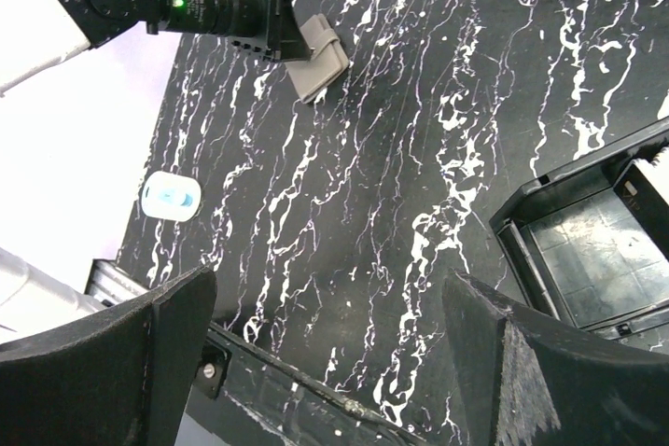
The lateral shift required before the jaws line up with the black tray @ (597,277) is 22 cm right.
To be level with the black tray, the gripper must still advance 10 cm.
